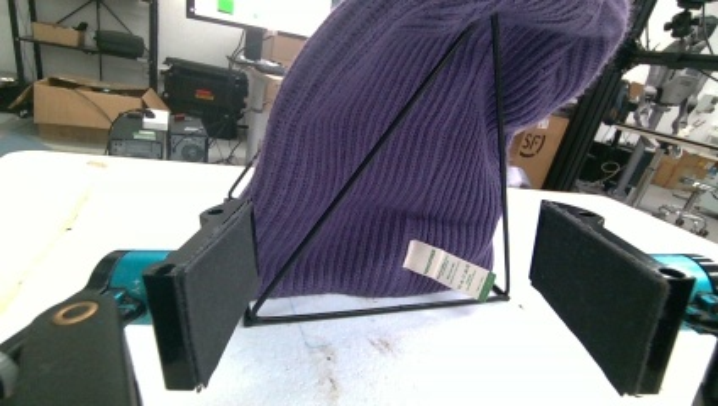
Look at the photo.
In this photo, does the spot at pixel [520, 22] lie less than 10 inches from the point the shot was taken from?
yes
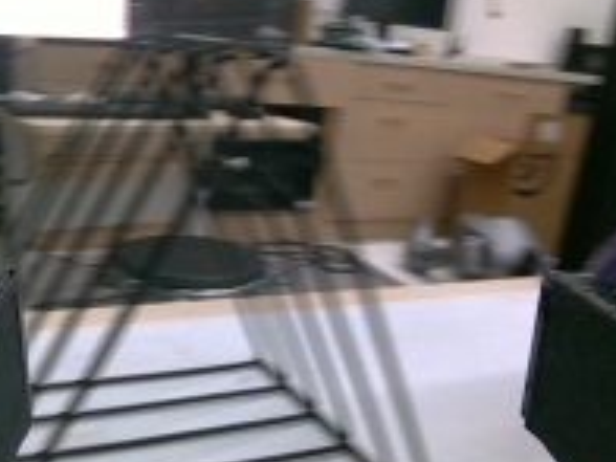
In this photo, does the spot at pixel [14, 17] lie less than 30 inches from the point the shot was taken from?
no
